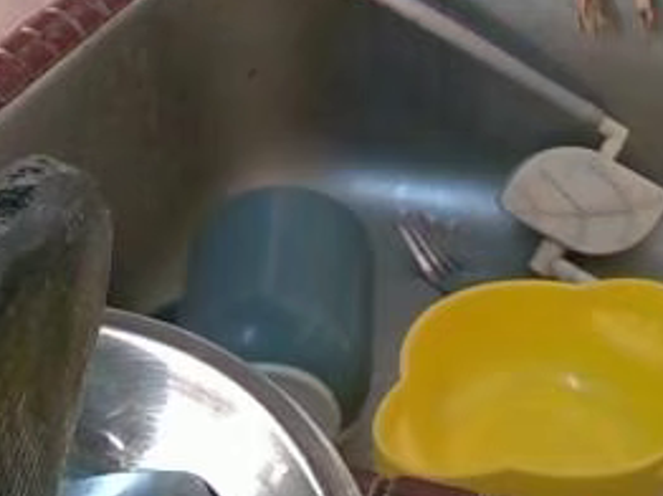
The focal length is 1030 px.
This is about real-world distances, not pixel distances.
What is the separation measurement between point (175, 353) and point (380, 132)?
0.349 meters

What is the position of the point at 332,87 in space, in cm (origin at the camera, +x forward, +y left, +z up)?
(51.7, -0.1, 8.3)

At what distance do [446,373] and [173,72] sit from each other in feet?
0.622

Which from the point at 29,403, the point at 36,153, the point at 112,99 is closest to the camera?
the point at 29,403

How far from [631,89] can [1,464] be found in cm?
45.4

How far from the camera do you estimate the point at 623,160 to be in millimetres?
504

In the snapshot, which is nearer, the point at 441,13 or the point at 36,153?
the point at 36,153

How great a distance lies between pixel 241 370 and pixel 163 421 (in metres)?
0.017

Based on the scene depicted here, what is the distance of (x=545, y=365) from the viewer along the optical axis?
407 millimetres

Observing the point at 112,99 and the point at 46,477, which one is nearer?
the point at 46,477

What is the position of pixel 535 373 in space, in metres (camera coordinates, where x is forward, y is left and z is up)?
(0.405, -0.081, -0.048)

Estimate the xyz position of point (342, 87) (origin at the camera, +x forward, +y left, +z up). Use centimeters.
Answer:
(51.7, -0.6, 8.3)

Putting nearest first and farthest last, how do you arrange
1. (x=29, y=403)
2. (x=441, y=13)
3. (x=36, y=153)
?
(x=29, y=403) → (x=36, y=153) → (x=441, y=13)

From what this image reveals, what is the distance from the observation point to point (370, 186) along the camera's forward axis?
1.764 ft

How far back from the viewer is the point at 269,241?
16.74 inches

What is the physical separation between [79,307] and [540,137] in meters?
0.438

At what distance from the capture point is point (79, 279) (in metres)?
0.091

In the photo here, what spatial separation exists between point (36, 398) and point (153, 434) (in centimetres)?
11.3

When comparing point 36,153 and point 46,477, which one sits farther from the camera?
point 36,153

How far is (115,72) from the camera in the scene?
0.425 metres

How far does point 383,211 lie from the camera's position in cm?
53.3

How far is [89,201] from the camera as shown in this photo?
0.317ft

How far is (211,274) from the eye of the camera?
421 mm
